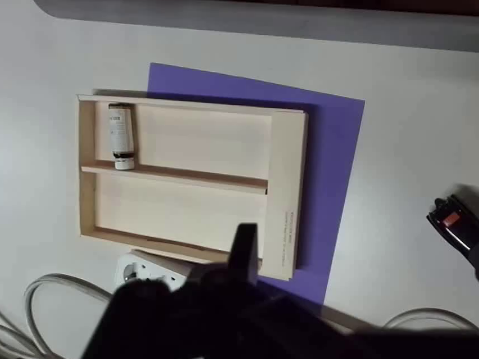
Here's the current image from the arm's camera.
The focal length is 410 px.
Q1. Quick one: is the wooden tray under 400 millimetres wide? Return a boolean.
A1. true

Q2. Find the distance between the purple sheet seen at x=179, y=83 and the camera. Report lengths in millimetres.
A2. 477 millimetres

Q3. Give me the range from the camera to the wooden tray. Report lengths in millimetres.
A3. 483 millimetres

